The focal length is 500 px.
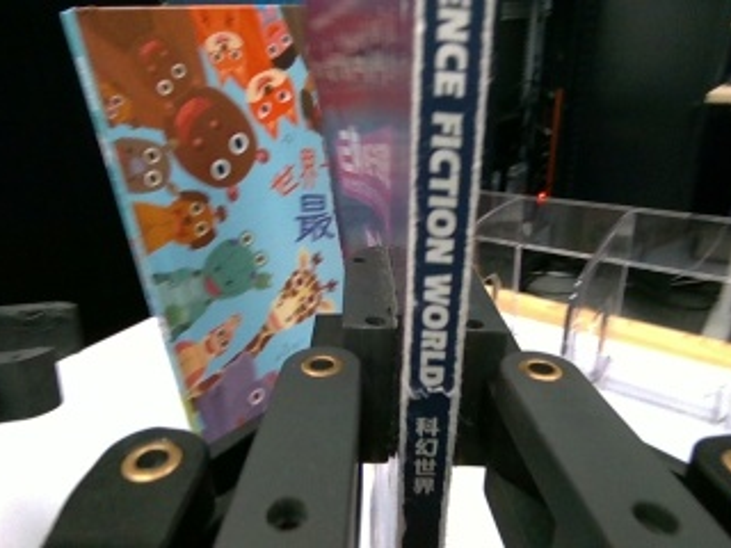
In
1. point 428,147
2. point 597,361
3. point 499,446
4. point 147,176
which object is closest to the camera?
point 428,147

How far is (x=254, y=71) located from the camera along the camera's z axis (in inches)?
9.33

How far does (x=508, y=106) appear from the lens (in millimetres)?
1777

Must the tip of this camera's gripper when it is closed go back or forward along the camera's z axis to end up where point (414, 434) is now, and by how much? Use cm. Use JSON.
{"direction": "back", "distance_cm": 4.7}

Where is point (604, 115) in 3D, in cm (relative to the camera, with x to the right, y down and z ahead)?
(78.5, -52.2, 163.1)

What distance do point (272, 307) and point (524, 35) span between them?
178.8 centimetres

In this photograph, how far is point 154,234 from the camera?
22.1 centimetres

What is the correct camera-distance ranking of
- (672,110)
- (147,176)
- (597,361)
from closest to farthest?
(147,176), (597,361), (672,110)

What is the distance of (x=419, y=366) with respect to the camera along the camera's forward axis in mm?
61

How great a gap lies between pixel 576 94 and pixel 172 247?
70.70 inches

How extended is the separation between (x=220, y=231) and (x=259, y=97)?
6.9 cm

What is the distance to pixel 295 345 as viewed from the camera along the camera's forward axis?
0.963 feet

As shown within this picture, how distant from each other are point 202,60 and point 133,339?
32.8 centimetres

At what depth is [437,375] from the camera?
0.062 m

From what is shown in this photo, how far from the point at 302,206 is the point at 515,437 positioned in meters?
0.224

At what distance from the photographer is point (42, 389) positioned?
6.66 inches

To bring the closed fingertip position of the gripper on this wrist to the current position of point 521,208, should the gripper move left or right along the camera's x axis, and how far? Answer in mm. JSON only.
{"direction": "right", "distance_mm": 109}

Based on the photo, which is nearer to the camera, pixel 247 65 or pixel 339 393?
pixel 339 393

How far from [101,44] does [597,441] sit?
214 mm

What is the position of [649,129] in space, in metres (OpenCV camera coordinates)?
(0.864, -0.441, 1.506)

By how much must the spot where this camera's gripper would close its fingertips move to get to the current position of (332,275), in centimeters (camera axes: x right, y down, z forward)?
(-2.8, -0.6, 19.1)

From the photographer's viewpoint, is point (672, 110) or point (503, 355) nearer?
point (503, 355)

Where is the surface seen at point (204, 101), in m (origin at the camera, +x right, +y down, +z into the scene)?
(-0.073, -0.078, 0.223)

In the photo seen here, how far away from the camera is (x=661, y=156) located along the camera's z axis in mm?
1489

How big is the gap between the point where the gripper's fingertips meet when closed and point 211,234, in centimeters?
15.5

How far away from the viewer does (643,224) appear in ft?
1.083

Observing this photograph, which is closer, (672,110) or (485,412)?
(485,412)
